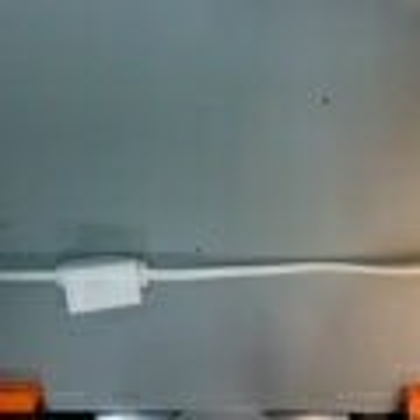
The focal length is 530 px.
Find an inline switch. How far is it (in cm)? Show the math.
Location: (99, 281)
Opposite edges: (65, 288), (145, 276)
Size in the image = √((145 - 65)² + (288 - 276)²) = 81 px
True size ≈ 4.9 cm
Distance from the camera = focal length · true size / size in the image = 530 · 4.9 / 81 = 32.1 cm
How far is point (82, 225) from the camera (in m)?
0.341
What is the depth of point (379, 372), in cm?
38.0
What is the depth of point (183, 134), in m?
0.320
